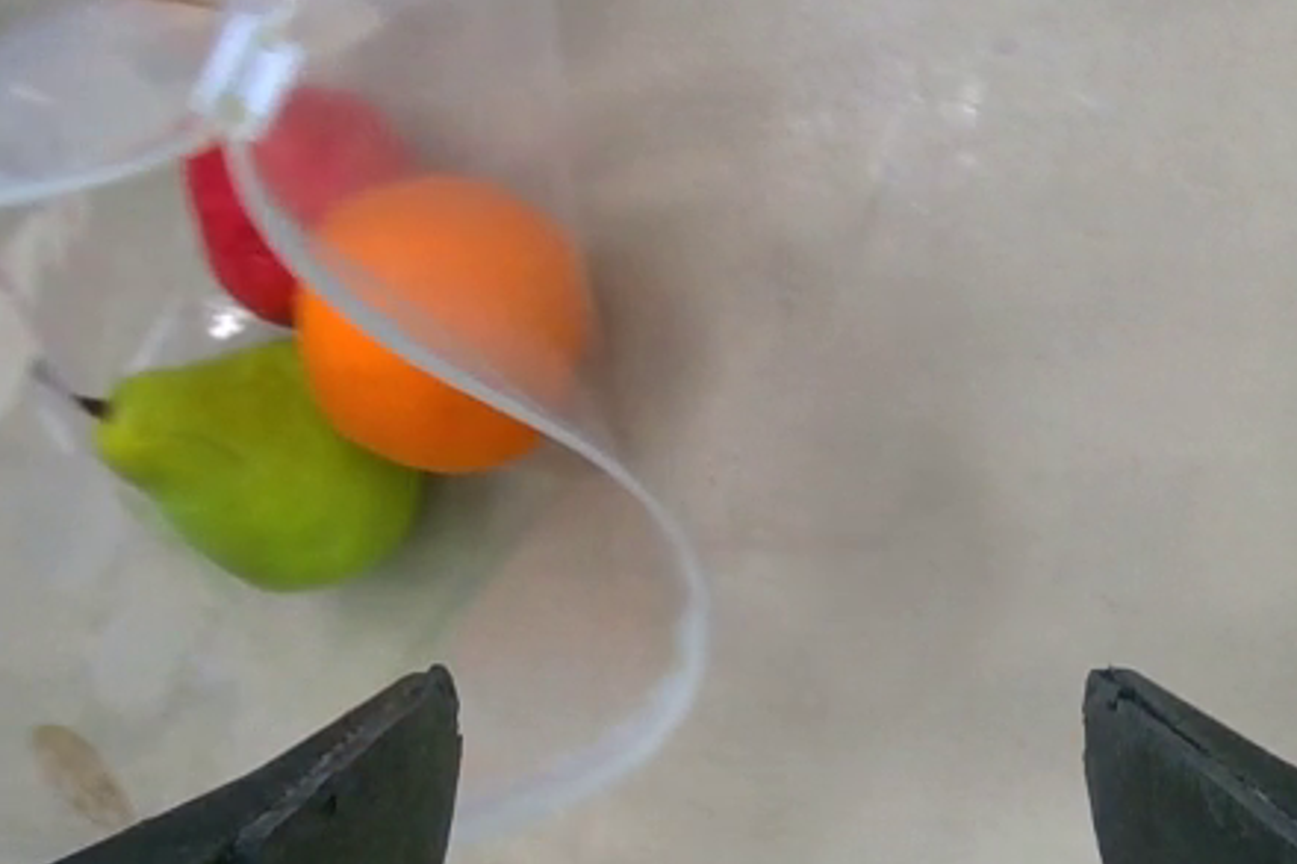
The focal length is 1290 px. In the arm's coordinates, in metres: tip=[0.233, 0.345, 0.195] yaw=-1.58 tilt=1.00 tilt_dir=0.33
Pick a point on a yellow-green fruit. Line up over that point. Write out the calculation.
Yellow-green fruit: pixel (290, 505)
Going straight down, the gripper lands at: (1116, 687)
Gap right in the image ≈ -0.191 m
Gap up in the image ≈ 0.045 m
Image right, in the arm's axes = (cos(yaw), sin(yaw)) = (cos(-1.58), sin(-1.58)) = (-0.009, -1.000)
Image up, in the arm's axes = (-sin(yaw), cos(yaw)) = (1.000, -0.009)
Move = gap right × image right + gap up × image up = -0.191 × (-0.009, -1.000) + 0.045 × (1.000, -0.009) = (0.047, 0.191) m
New position = tip + move = (0.233, 0.345) + (0.047, 0.191) = (0.280, 0.536) m
Length of the move = √(0.047² + 0.191²) = 0.197 m
Lined up before the move (within 0.02 m)? 0.197 ≥ 0.02, so no
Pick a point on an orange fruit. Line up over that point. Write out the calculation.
Orange fruit: pixel (455, 255)
Going straight down, the gripper lands at: (1116, 687)
Gap right in the image ≈ -0.134 m
Gap up in the image ≈ 0.102 m
Image right, in the arm's axes = (cos(yaw), sin(yaw)) = (cos(-1.58), sin(-1.58)) = (-0.009, -1.000)
Image up, in the arm's axes = (-sin(yaw), cos(yaw)) = (1.000, -0.009)
Move = gap right × image right + gap up × image up = -0.134 × (-0.009, -1.000) + 0.102 × (1.000, -0.009) = (0.103, 0.133) m
New position = tip + move = (0.233, 0.345) + (0.103, 0.133) = (0.336, 0.478) m
Length of the move = √(0.103² + 0.133²) = 0.168 m
Lined up before the move (within 0.02 m)? 0.168 ≥ 0.02, so no
